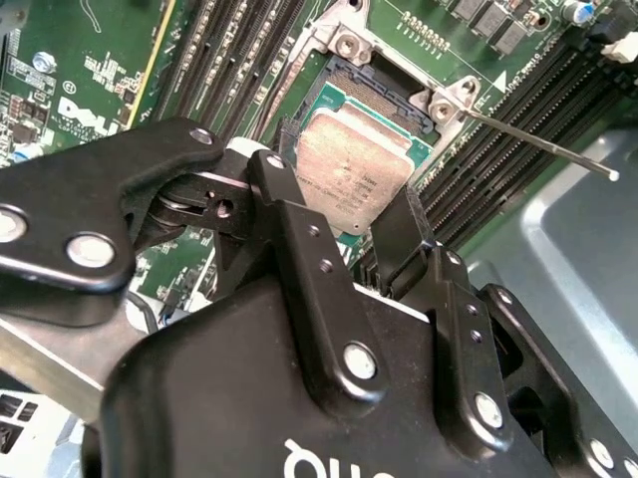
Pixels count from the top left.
- Hey, which is nearer the camera, pixel 432,327 or the thin lever seen at 537,143?
- pixel 432,327
- Hey, which is nearer the camera, pixel 191,199 or pixel 540,231?
- pixel 191,199
- Hey, which is nearer the camera, pixel 483,29 or pixel 487,161?
- pixel 483,29
- Can you estimate how far pixel 580,161 is from pixel 432,327 (cm)? Round it.
- 6 cm
- For this image, determine the depth of pixel 580,161. Use cm. Round it.
- 11 cm
- I'd like to know the distance between pixel 540,231 and the thin lever seen at 537,143. Use cm. Round it.
- 7 cm
- Are the camera and pixel 258,274 separated by more than 20 cm?
- no
